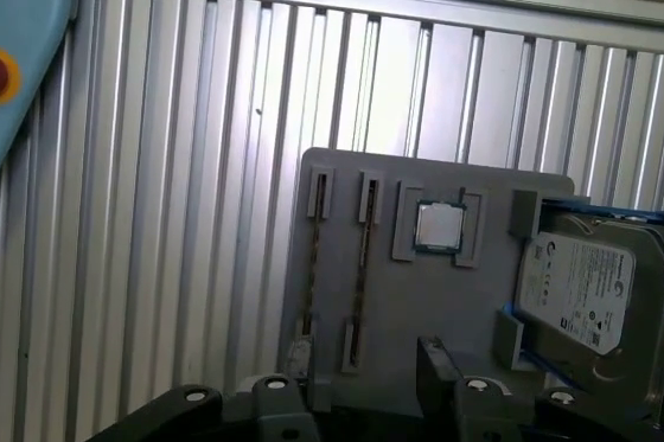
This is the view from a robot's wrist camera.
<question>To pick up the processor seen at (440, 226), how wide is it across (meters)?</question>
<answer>0.033 m.</answer>
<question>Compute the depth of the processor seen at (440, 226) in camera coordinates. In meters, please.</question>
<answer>0.340 m.</answer>
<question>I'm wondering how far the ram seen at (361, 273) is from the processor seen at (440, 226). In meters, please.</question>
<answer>0.067 m.</answer>
